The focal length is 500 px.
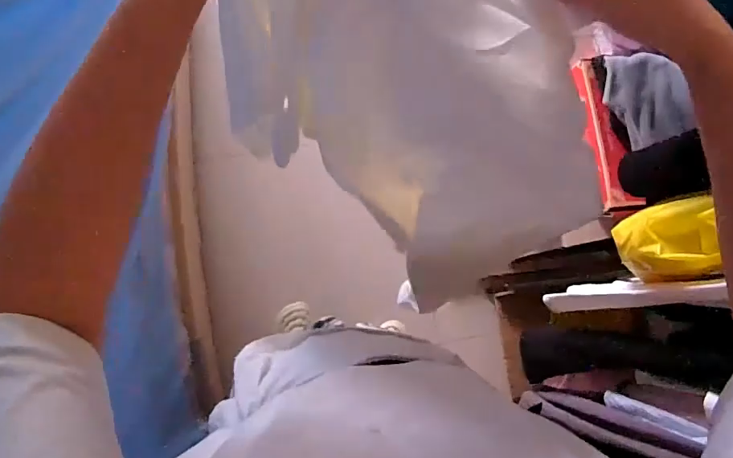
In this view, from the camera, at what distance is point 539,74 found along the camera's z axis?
28.5 centimetres

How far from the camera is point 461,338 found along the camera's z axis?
1.235 meters

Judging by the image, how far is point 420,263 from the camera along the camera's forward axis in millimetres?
656

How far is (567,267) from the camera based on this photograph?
1069 millimetres

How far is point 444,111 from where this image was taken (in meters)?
0.380

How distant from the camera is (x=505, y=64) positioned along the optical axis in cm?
29.0
